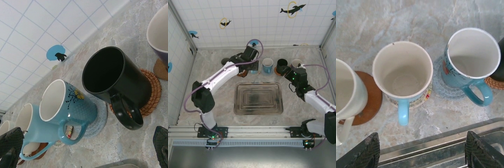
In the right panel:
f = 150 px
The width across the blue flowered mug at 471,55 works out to 0.08 m.
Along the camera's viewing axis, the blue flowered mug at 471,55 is 0.27 m out.
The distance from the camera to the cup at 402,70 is 0.30 m.
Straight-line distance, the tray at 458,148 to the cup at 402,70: 0.19 m.
